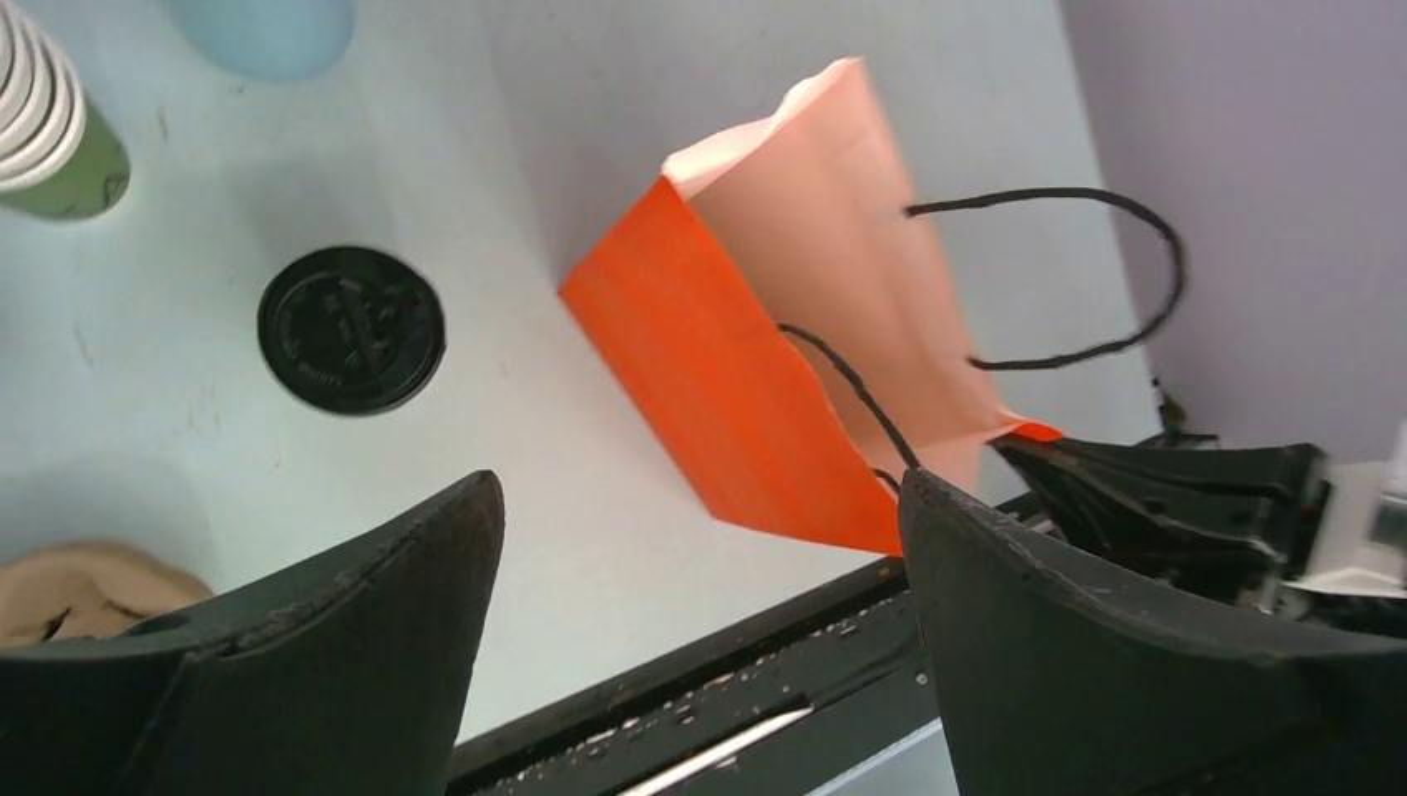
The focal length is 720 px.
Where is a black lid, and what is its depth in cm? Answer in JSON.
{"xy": [349, 307], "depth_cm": 36.4}
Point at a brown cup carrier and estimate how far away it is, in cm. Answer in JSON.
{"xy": [80, 589], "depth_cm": 37.4}
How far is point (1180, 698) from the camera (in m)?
0.06
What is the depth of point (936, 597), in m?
0.12
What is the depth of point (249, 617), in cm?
7.5
